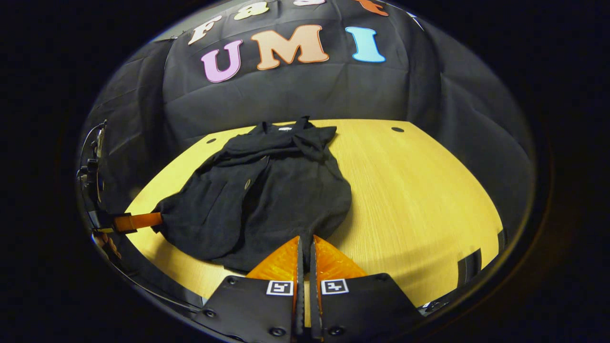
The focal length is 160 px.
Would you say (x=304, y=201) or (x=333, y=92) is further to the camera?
(x=333, y=92)

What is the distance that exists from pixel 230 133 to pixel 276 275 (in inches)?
31.06

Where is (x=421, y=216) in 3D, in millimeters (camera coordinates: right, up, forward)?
(204, -56, 200)

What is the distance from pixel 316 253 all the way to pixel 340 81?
77.9 cm

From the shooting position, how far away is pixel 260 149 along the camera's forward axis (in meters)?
0.40

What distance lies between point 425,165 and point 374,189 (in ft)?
0.66

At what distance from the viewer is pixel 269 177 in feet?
1.03

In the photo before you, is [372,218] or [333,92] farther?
[333,92]

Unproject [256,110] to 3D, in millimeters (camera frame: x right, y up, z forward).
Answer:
(-230, 459, 727)

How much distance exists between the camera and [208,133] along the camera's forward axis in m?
0.85

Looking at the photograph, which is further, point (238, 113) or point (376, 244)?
point (238, 113)

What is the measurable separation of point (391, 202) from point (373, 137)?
13.07 inches

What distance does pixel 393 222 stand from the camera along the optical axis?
0.673 feet

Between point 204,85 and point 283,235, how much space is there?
3.335 feet

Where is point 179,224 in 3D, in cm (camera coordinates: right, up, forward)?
(-23.2, -8.3, 22.8)

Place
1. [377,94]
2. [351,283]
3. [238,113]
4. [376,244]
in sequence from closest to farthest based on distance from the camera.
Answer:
1. [351,283]
2. [376,244]
3. [377,94]
4. [238,113]

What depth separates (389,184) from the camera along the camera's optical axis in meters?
0.28

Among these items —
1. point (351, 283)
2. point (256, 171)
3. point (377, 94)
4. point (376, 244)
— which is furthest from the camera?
point (377, 94)

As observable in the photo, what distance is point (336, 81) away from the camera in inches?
22.12

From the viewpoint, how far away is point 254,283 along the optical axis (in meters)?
0.07

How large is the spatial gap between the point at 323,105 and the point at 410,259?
2.501ft

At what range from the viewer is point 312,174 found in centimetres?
31.8

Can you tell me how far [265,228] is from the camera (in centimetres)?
22.6
